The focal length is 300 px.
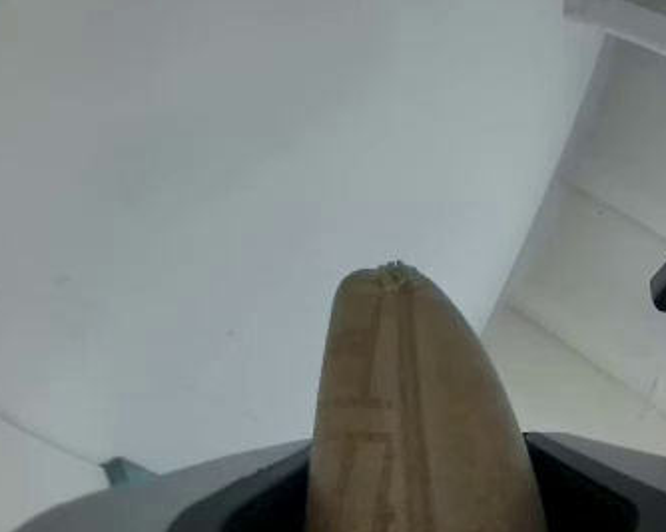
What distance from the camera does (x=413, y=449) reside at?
0.063m

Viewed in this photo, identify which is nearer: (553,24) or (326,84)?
(326,84)

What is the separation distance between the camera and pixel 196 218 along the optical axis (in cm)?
38.2

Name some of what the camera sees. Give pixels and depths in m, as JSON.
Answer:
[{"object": "case", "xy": [411, 425], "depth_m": 0.067}]

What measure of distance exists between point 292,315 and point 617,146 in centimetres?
178.1

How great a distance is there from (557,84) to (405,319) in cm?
115.9

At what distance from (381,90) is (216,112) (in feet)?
0.822

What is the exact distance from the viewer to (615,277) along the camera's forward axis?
1341 mm

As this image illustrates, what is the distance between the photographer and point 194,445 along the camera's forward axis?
58.2cm

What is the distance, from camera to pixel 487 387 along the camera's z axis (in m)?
0.075

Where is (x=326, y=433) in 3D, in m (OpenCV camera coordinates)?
(-0.004, 0.044, 0.075)

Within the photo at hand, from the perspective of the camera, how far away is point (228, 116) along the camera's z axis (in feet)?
1.120

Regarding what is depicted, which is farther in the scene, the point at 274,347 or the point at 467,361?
the point at 274,347

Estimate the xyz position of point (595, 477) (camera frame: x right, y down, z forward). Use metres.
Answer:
(0.056, 0.050, 0.041)

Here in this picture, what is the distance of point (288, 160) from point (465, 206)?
597 millimetres

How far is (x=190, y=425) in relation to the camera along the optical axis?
0.550 metres

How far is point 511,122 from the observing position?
715 mm

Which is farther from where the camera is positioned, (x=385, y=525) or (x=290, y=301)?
(x=290, y=301)
